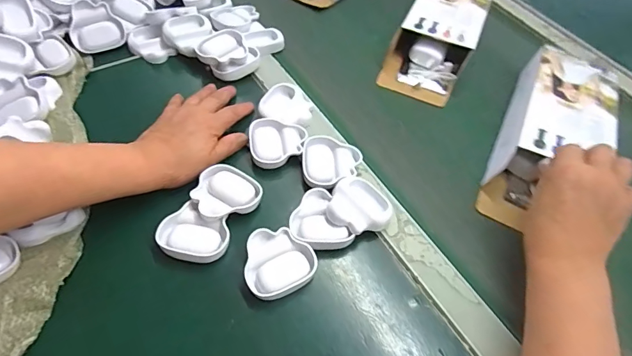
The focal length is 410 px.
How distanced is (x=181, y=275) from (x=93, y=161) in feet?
0.407

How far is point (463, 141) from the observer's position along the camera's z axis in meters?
0.501

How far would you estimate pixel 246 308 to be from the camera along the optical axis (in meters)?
0.350

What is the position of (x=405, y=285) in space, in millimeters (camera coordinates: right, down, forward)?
(82, 99, 373)

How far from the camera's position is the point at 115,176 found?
1.149ft

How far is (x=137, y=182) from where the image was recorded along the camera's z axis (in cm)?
37.0

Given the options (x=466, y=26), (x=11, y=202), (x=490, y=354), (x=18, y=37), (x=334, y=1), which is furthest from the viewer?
(x=334, y=1)

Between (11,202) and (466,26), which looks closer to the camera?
(11,202)

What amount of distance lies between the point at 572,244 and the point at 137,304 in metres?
0.361

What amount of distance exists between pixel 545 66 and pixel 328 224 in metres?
0.331

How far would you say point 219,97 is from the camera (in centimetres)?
46.5

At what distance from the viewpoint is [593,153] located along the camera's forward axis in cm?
36.4

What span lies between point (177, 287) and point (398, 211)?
8.80 inches

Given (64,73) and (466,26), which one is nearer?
(64,73)

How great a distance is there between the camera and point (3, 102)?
425 mm

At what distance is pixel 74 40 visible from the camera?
1.698ft

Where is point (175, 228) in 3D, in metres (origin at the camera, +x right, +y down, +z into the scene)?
(-0.131, 0.047, 0.378)

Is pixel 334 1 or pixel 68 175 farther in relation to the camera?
pixel 334 1

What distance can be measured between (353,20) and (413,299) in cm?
43.3

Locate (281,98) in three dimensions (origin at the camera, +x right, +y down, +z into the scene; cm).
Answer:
(-4.1, -9.4, 48.4)

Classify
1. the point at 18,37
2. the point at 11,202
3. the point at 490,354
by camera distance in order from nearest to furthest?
1. the point at 11,202
2. the point at 490,354
3. the point at 18,37

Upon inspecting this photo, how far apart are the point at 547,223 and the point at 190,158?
32.7cm

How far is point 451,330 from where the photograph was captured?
355mm
